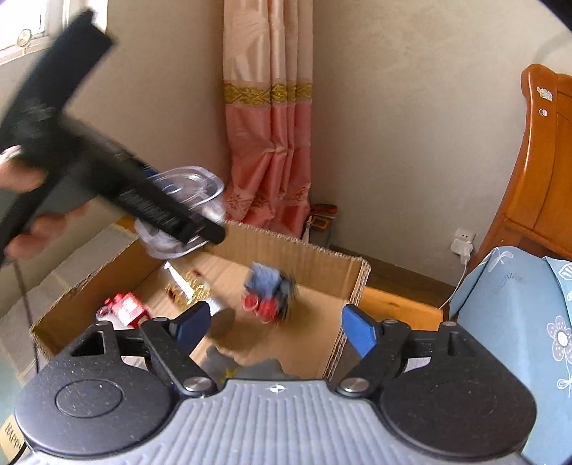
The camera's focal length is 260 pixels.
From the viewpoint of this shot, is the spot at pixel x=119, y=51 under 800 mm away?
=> Yes.
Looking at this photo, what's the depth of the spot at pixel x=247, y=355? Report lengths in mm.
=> 239
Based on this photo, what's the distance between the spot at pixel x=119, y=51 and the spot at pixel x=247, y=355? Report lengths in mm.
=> 563
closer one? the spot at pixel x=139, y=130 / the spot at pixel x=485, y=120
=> spot at pixel x=139, y=130
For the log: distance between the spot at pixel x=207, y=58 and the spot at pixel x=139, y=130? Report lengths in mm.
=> 281
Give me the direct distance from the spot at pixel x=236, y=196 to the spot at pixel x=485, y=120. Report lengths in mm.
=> 861
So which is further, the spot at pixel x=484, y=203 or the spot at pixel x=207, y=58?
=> spot at pixel x=484, y=203
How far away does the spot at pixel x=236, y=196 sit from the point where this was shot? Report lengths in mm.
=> 773
